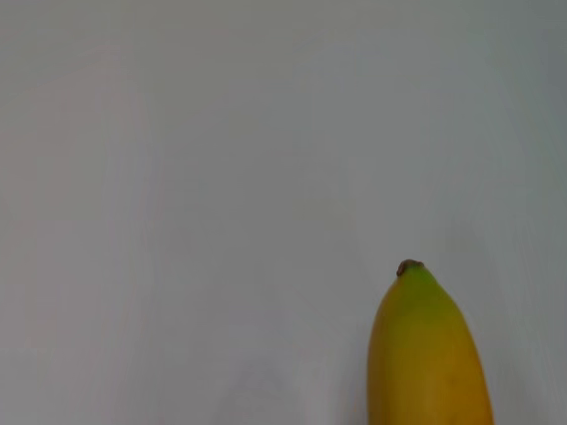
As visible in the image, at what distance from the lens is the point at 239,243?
300mm

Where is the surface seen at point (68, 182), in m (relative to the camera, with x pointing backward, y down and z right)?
(-0.321, -0.016, -0.113)

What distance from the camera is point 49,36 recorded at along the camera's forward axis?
0.372 m

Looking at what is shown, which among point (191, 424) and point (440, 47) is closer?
point (191, 424)

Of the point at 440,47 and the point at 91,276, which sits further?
the point at 440,47

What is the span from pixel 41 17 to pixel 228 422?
27.4cm

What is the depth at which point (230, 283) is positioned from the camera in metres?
0.289

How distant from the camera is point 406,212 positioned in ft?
1.011

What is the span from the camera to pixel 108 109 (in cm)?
34.4

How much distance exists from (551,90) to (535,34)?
4.4 cm

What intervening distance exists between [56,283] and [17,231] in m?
0.039

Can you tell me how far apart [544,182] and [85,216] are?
0.235m

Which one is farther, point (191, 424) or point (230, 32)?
point (230, 32)

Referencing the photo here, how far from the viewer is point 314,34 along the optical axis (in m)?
0.369

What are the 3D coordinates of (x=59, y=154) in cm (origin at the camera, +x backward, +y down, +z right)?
(-33.0, -3.2, -12.1)

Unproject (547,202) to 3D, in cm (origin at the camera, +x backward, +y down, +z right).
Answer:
(-30.8, -0.5, 13.3)

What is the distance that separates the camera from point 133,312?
28.2 cm

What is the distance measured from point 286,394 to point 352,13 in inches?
9.26

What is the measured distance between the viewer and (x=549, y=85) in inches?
13.64

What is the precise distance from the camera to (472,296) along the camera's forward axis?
0.926ft

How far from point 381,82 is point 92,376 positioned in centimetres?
21.9
